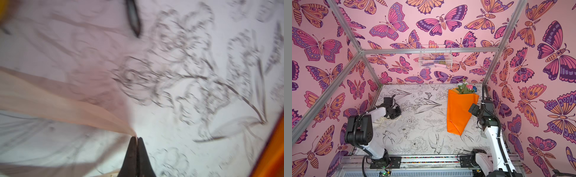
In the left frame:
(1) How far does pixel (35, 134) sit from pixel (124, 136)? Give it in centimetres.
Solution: Close to 7.6 centimetres.
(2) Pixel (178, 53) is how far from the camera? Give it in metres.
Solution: Its depth is about 0.117 metres.
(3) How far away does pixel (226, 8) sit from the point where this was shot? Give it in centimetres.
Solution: It's 13.3 centimetres away.
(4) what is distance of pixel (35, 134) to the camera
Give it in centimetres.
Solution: 8.0 centimetres from the camera.
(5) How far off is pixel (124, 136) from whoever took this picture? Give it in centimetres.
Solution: The camera is 11.0 centimetres from pixel (124, 136).
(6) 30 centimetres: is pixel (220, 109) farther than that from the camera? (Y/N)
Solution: N
